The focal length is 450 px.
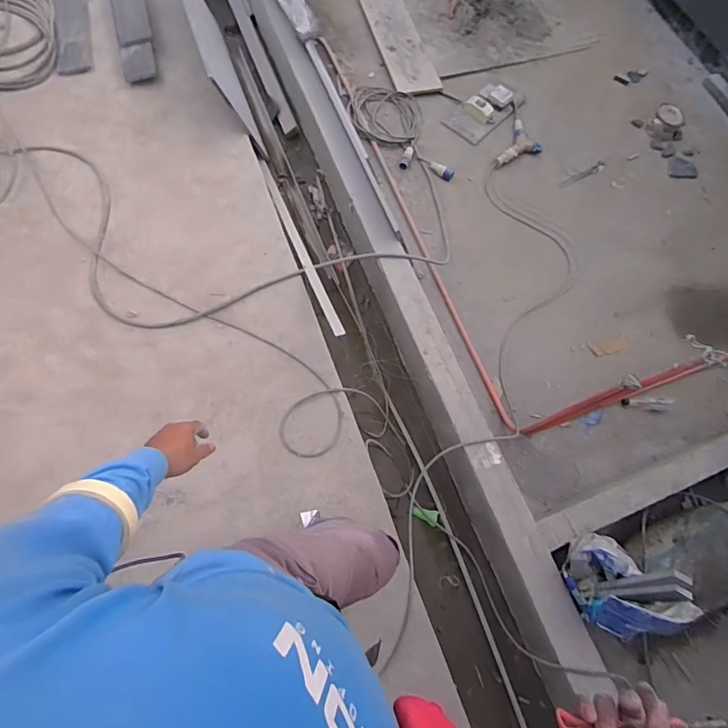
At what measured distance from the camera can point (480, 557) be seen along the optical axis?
1.624 meters

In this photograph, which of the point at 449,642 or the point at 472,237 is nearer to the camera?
the point at 449,642

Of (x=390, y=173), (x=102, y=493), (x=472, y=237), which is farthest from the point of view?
(x=390, y=173)

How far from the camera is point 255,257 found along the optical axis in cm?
181.8

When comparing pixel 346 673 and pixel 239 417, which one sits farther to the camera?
pixel 239 417

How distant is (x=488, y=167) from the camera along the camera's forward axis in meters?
2.418

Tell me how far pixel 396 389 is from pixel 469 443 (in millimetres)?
429

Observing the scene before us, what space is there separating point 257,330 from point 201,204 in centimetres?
62.3

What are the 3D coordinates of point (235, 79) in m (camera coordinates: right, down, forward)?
(-0.684, -1.509, 2.392)

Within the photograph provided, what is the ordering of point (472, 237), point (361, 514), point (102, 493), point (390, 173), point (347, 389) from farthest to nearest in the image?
point (390, 173) → point (472, 237) → point (347, 389) → point (361, 514) → point (102, 493)

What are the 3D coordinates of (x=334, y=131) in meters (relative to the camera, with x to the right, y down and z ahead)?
(-0.146, -1.148, 2.222)

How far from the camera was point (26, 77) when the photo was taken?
6.858 feet

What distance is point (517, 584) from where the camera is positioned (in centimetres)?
145.4

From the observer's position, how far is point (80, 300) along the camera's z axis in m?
1.675

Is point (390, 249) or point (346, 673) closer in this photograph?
point (346, 673)

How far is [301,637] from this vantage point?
0.290 meters

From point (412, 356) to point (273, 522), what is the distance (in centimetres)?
86.3

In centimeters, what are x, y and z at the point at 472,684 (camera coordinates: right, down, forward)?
(36.8, 108.5, 152.6)

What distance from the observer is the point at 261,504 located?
4.853 feet

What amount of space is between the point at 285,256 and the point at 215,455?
0.822 meters

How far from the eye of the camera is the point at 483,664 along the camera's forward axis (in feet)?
5.068

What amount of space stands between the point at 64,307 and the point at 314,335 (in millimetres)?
919

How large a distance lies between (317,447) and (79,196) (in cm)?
144.4
